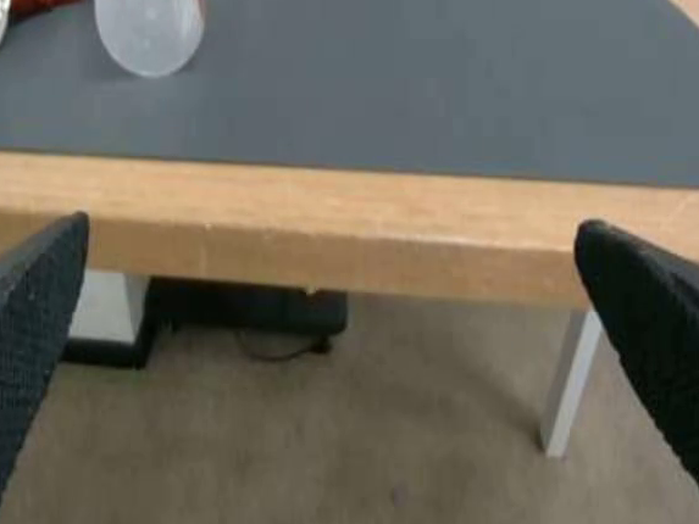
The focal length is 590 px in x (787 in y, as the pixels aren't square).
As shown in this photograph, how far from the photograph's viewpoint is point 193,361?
1.165 meters

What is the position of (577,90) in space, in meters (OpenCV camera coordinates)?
(0.106, -0.061, 0.290)

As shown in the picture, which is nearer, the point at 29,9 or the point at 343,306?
the point at 29,9

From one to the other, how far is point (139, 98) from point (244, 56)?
6.2 cm

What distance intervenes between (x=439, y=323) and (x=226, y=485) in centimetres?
52.6

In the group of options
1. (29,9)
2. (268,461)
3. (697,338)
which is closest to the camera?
(697,338)

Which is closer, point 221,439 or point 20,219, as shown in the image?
point 20,219

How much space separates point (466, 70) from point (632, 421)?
101.1cm

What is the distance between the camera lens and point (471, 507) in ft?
3.329

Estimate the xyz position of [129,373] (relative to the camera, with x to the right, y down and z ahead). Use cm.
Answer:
(-43.4, 16.6, 113.3)

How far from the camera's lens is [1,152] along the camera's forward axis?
9.44 inches

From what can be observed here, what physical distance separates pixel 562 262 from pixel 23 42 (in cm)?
30.0

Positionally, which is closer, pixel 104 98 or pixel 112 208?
pixel 112 208

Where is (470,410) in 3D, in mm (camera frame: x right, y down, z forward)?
(217, 204, 1144)

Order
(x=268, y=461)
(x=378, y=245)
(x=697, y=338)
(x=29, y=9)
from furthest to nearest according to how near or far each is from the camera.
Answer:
(x=268, y=461) → (x=29, y=9) → (x=378, y=245) → (x=697, y=338)

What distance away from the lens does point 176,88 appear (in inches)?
11.18

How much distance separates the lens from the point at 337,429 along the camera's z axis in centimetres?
109.2

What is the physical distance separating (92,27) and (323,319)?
0.863m

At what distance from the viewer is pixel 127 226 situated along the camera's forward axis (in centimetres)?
21.3

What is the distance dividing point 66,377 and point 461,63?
104.3 centimetres

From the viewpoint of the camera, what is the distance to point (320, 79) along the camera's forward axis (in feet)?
0.963

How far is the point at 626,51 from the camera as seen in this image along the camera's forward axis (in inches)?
12.69

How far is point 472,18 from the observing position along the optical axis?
1.162ft
